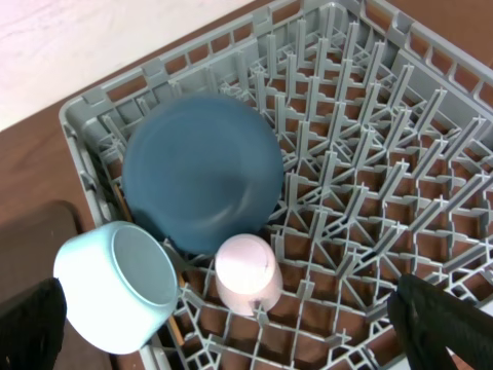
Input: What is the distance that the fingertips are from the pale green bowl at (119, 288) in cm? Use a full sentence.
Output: Measured from the fingertips, the pale green bowl at (119, 288) is 18.9 cm away.
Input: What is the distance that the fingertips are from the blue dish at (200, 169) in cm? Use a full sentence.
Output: Measured from the fingertips, the blue dish at (200, 169) is 27.2 cm away.
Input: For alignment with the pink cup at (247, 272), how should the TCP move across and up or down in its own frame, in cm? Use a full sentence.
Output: In the gripper's own frame, pointing the fingers straight at the pink cup at (247, 272) calls for a shift of 2.1 cm right and 13.0 cm down.
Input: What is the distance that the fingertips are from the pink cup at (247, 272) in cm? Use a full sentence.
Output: Measured from the fingertips, the pink cup at (247, 272) is 21.7 cm away.
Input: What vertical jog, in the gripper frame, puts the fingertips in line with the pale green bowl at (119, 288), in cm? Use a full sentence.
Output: The up/down offset of the pale green bowl at (119, 288) from the tool axis, in the gripper frame, is 11.1 cm down.
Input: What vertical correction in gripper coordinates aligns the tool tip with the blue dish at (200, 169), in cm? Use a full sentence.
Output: The up/down offset of the blue dish at (200, 169) from the tool axis, in the gripper's own frame, is 6.5 cm down.
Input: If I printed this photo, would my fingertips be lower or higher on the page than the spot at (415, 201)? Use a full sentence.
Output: In the photo, the fingertips appear lower than the spot at (415, 201).
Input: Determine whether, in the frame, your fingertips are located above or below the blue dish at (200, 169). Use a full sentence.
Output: The fingertips appear below the blue dish at (200, 169) in the frame.
